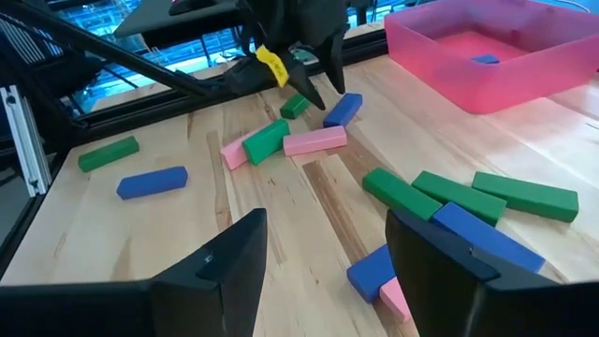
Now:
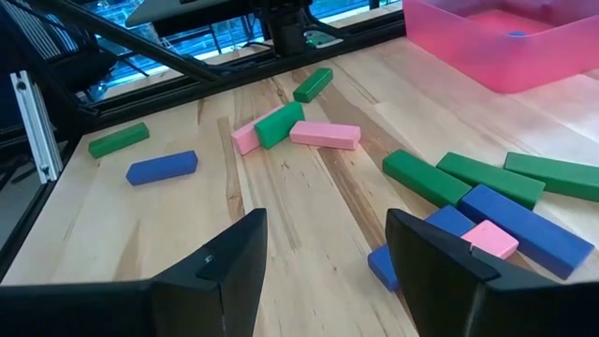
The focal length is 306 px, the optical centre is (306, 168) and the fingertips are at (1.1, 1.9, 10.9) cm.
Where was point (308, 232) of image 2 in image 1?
[293, 247]
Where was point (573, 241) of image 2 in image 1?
[528, 255]
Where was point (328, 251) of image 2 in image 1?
[310, 265]
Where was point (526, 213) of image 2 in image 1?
[489, 230]
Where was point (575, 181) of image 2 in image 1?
[533, 199]
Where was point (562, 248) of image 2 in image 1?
[519, 261]
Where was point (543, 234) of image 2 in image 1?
[502, 249]
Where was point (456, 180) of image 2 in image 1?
[428, 197]
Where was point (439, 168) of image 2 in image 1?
[414, 186]
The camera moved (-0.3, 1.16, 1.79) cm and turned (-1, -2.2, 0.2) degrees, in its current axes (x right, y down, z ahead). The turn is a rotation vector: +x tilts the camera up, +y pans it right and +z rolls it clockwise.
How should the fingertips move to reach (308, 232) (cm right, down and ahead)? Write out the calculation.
Match in image 1: (293, 247)
Lens distortion: small
With the camera's turn undone = (293, 247) rotated by (1, 2.2, -0.2) degrees = (305, 241)
Parallax in y = 241 - 232 = 9 px, too small to triangulate
Depth by eye ~ 24.9 cm
Right of the camera = (x - centre x) * depth / focal length = (308 - 306) * 24.9 / 306 = 0.2 cm
Down from the camera = (y - centre y) * depth / focal length = (232 - 168) * 24.9 / 306 = 5.2 cm
Offset = (right, down, depth) - fingertips = (0.2, 5.2, 24.9) - (1.1, 1.9, 10.9) = (-0.9, 3.3, 14.0) cm
Would the fingertips close on that exact spot? no
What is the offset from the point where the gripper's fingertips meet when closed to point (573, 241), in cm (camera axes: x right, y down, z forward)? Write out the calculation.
Match in image 1: (528, 255)
Lens distortion: small
With the camera's turn undone = (528, 255) rotated by (1, 2.2, -0.2) degrees = (546, 251)
Parallax in x = 546 - 573 = -27 px
Pixels from centre = 546 - 306 = 240 px
Depth = (focal length * move right - pixels from centre * move ahead) / parallax = (306 * (-0.3) - 240 * 1.79) / (-27) = (-91.8 - 429.6) / (-27) = -521.4 / (-27) = 19.3 cm
Right of the camera ~ 17.0 cm
Down from the camera ~ 4.7 cm
Offset = (right, down, depth) - fingertips = (17.0, 4.7, 19.3) - (1.1, 1.9, 10.9) = (15.9, 2.8, 8.4) cm
Would the fingertips close on that exact spot? no
